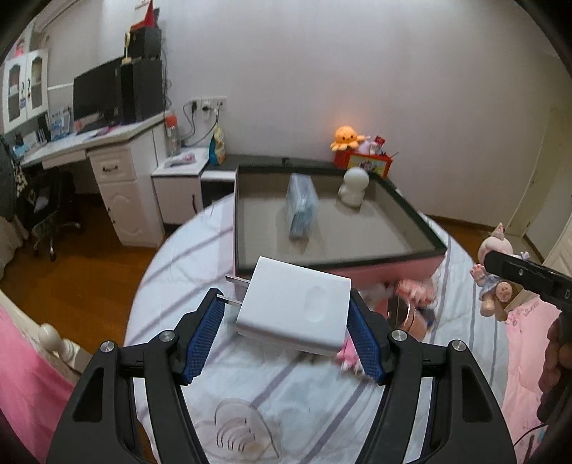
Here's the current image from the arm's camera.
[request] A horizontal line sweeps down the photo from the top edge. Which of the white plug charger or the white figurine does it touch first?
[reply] the white figurine
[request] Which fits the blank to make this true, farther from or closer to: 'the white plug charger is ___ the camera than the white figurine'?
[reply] closer to
